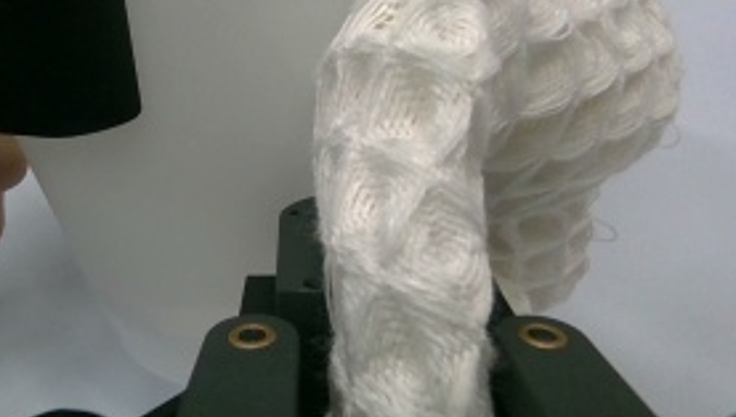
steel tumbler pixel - Not in the image
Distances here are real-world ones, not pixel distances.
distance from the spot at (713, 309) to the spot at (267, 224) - 0.124m
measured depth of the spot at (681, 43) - 0.251m
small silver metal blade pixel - Can't see any small silver metal blade
